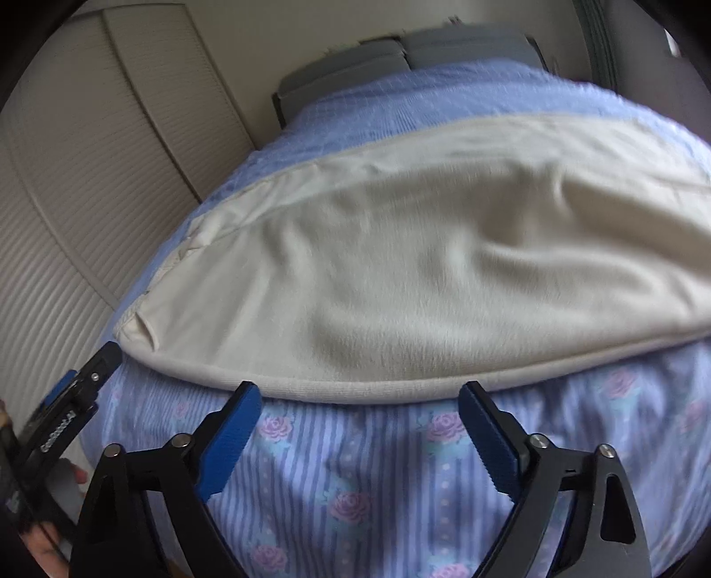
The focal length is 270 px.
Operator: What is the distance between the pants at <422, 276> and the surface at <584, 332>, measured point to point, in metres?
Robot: That's roughly 0.104 m.
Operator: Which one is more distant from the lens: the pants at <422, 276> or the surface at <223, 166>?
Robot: The surface at <223, 166> is farther.
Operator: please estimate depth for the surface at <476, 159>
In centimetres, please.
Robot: Maybe 18.4 cm.
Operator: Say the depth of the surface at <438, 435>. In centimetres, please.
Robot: Roughly 11.2 cm.
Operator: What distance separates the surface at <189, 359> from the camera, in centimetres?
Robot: Approximately 18.7 cm.
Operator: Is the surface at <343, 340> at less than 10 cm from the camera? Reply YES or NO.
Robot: NO
